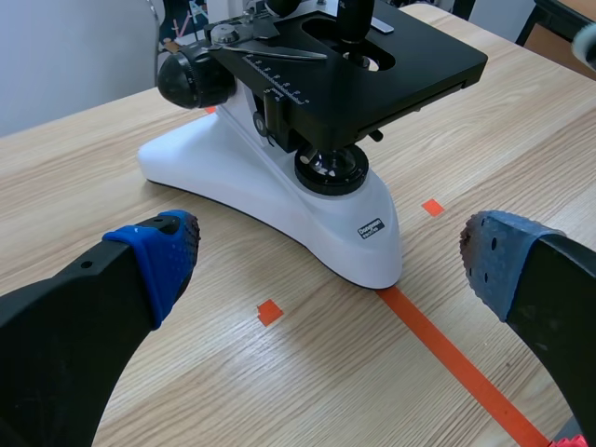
Relative to the camera, the spot at pixel 392,252 sits at a depth of 31.7 centimetres.
The photo places the spot at pixel 115,210 at a depth of 38.6 centimetres.
The segment joining the spot at pixel 392,252 and the spot at pixel 64,238 has a length of 31.8 centimetres.
The camera is separated from the spot at pixel 523,150 by 47.1 centimetres.
Measured in 3D, the distance from the spot at pixel 436,69 to the spot at pixel 20,84 is 136.1 centimetres.
